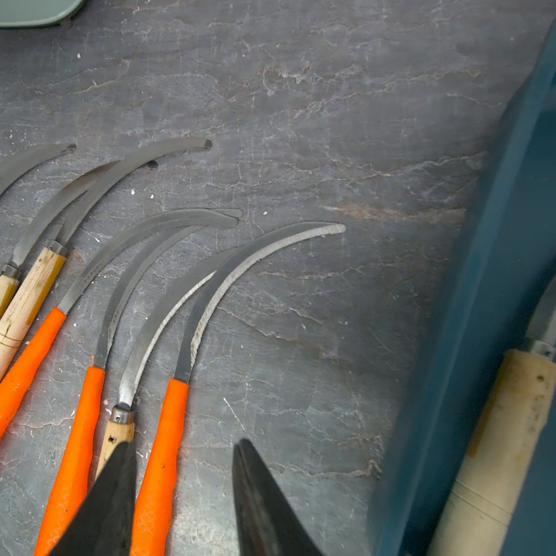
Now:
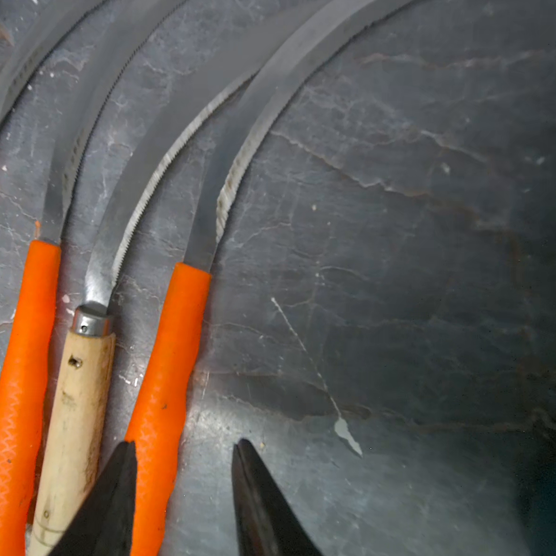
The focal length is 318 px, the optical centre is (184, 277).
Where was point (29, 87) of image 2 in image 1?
[92, 282]
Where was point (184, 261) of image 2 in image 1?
[174, 377]
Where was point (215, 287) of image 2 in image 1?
[192, 392]
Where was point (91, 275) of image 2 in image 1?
[122, 387]
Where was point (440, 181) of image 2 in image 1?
[302, 332]
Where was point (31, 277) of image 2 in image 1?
[87, 389]
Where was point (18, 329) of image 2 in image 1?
[77, 421]
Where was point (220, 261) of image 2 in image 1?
[194, 377]
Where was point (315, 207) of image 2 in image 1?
[242, 346]
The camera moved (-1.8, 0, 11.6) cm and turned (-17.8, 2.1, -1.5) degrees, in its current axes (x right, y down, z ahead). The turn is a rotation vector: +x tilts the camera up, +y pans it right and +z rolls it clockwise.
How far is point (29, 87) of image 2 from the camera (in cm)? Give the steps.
Match in image 1: (92, 282)
Lens distortion: small, but non-square pixels can throw off triangulation
Depth by eye ≈ 14.9 cm
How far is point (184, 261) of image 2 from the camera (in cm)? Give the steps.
Match in image 1: (174, 377)
Lens distortion: small, but non-square pixels can throw off triangulation
Depth by eye ≈ 13.8 cm
